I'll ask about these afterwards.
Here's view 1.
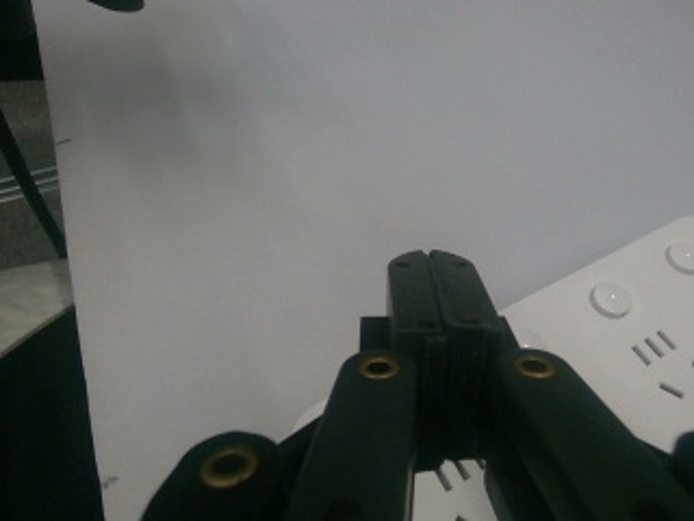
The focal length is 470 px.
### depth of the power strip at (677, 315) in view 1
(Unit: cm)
16.9 centimeters

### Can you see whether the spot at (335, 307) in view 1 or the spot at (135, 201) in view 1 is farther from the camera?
The spot at (135, 201) in view 1

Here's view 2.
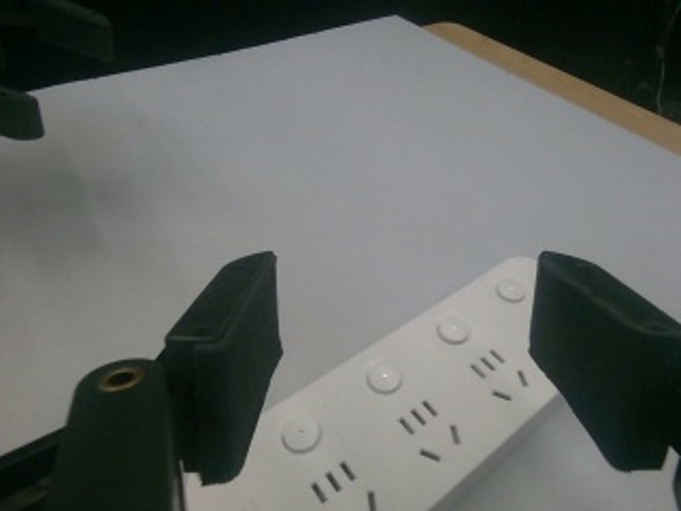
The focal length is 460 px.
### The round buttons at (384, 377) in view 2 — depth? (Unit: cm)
19.8 centimeters

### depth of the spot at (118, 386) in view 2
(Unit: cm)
6.6 centimeters

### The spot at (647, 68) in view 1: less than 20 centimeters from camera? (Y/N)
N

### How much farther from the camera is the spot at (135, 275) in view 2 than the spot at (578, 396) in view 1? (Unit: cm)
22.2 centimeters

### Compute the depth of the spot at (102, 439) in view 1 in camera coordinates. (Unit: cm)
18.0 centimeters

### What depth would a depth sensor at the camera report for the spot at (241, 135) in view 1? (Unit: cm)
28.0 centimeters

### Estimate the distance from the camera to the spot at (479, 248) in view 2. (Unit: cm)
30.7 centimeters

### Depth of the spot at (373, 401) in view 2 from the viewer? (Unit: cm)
19.2 centimeters

